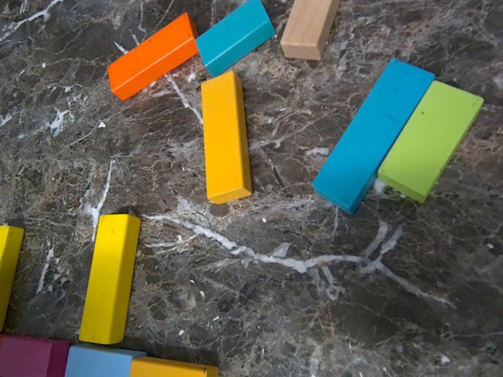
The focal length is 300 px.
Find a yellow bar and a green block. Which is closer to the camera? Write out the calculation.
Yellow bar: pixel (109, 291), depth ≈ 22.6 cm
Green block: pixel (448, 108), depth ≈ 17.4 cm
Comparison: 17.4 < 22.6
Closer: green block
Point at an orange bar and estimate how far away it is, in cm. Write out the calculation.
Location: (169, 48)
Endpoints: (111, 88), (196, 30)
Size in pixels = sqrt((196 - 111)^2 + (88 - 30)^2) = 103 px
Real size ≈ 9.2 cm
Distance from the camera = focal length * real size / size in pixels = 300 * 9.2 / 103 = 26.8 cm
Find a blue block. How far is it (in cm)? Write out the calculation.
Location: (343, 182)
Endpoints: (331, 202), (414, 66)
Size in pixels = sqrt((414 - 331)^2 + (202 - 66)^2) = 159 px
Real size ≈ 9.2 cm
Distance from the camera = focal length * real size / size in pixels = 300 * 9.2 / 159 = 17.4 cm
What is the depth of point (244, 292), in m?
0.207
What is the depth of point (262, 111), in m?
0.233
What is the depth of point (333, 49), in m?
0.223
